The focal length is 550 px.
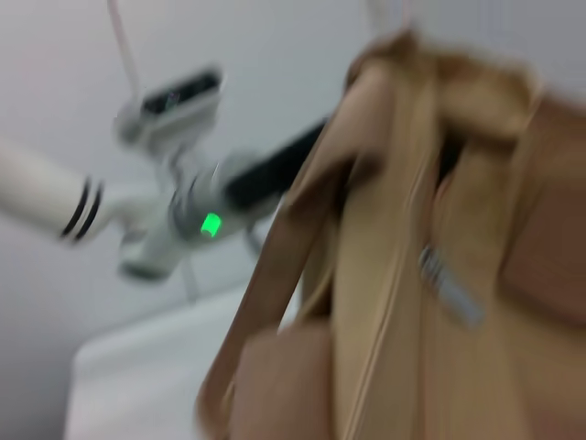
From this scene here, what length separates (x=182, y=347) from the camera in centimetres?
74.4

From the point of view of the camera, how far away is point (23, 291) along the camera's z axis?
0.81 m

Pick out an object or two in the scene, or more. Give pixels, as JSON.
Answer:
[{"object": "webbing handle", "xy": [275, 275]}]

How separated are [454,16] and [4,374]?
32.55 inches

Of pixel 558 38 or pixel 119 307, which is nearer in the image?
pixel 558 38

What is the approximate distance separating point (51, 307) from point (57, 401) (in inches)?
5.80

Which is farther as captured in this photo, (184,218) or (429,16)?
(429,16)

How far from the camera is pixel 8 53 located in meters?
0.77

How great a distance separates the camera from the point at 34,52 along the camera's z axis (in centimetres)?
78.2

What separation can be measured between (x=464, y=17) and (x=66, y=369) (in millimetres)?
771

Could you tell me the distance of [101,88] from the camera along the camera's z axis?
2.682 ft

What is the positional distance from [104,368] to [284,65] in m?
0.53

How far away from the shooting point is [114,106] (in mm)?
827

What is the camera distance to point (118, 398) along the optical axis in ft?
2.16

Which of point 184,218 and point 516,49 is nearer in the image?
point 184,218

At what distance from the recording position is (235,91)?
2.888 feet

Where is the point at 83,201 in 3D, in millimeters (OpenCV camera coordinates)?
(-188, -18, 487)

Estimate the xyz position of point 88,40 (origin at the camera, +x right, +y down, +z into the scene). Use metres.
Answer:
(-0.302, -0.258, 0.801)
